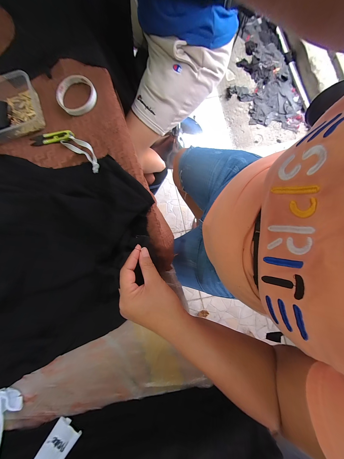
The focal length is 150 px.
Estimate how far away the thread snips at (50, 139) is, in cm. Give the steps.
Endpoints: (32, 141), (74, 134)
True span: about 9.6 cm
Span in pixels = sqrt((74 - 32)^2 + (141 - 134)^2) = 43 px
Depth = focal length * true span / span in pixels = 150 * 9.6 / 43 = 33.5 cm
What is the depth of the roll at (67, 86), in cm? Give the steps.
Endpoints: (55, 95), (97, 95)
True span: about 9.3 cm
Span in pixels = 97 - 55 = 42 px
Depth = focal length * true span / span in pixels = 150 * 9.3 / 42 = 33.2 cm
